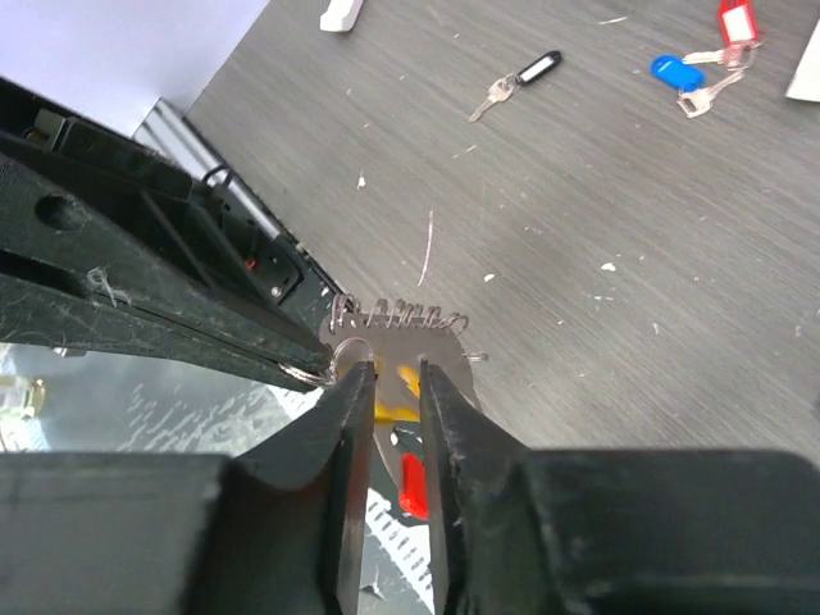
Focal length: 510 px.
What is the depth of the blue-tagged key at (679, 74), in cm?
45.3
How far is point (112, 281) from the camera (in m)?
0.125
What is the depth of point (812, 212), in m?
0.379
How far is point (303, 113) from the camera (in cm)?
62.1
